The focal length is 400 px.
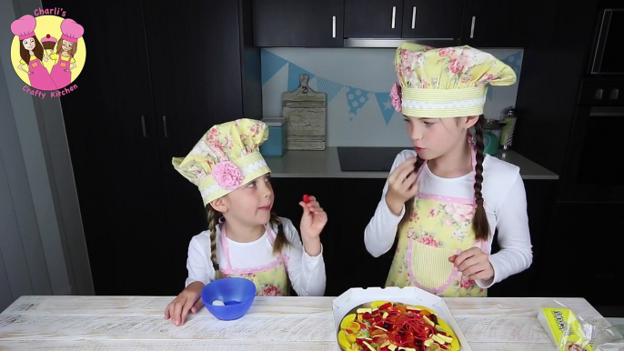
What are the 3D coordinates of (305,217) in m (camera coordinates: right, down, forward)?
(-0.02, 0.10, 0.94)

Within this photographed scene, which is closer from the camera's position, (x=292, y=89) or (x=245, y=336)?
(x=245, y=336)

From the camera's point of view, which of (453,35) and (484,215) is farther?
(453,35)

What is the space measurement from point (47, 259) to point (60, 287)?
177mm

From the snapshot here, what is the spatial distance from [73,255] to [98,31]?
44.7 inches

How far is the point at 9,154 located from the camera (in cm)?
165

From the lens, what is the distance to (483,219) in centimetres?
103

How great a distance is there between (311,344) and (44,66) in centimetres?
167

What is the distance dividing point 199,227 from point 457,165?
1349 millimetres

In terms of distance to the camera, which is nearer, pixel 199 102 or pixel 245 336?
pixel 245 336

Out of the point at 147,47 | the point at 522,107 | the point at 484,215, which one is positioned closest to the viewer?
the point at 484,215

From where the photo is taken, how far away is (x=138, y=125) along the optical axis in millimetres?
1854

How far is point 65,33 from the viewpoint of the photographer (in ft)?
5.71

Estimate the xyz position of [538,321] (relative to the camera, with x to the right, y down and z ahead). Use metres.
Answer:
(0.48, 0.31, 0.84)

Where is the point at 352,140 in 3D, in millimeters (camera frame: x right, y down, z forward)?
(237, -205, 2322)

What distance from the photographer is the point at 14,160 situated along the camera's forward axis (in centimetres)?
168

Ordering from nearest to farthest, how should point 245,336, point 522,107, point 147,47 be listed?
point 245,336
point 147,47
point 522,107

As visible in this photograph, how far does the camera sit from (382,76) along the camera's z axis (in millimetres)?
2215

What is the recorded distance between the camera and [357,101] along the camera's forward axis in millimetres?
2254

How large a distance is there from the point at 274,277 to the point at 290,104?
1.29 meters

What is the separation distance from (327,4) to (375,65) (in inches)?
18.5

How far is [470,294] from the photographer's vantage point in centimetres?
109

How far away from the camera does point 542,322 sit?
0.82 meters
